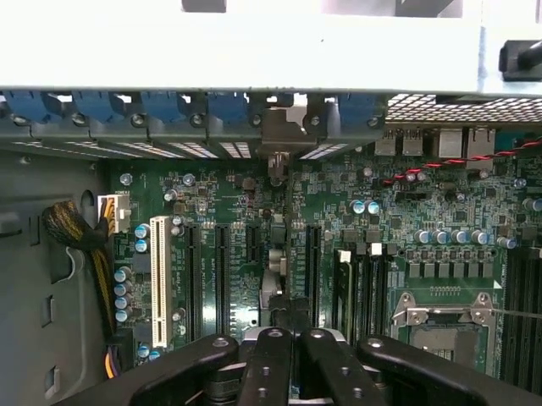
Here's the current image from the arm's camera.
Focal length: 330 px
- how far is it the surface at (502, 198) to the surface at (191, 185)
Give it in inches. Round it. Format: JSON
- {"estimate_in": 8}
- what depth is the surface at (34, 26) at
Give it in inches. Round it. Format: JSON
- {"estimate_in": 3}
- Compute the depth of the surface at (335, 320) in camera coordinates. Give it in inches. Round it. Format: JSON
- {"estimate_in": 9}
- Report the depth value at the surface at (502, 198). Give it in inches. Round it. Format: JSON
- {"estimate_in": 9}
